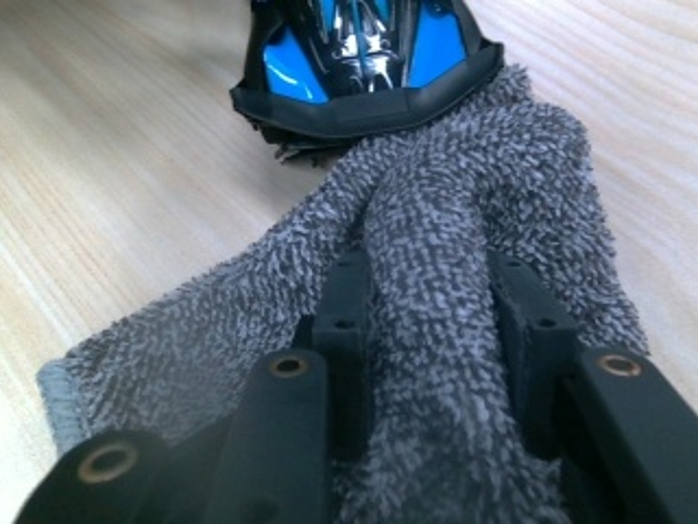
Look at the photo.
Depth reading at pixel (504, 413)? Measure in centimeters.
Approx. 6.8 centimetres
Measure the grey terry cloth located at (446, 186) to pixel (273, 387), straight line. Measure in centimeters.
Approx. 4.6 centimetres
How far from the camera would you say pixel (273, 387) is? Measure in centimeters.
Approx. 6.3 centimetres
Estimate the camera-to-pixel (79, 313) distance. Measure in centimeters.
Approx. 13.7 centimetres
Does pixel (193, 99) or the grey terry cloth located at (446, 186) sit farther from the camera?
Pixel (193, 99)
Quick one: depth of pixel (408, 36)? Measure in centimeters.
Approx. 12.7 centimetres
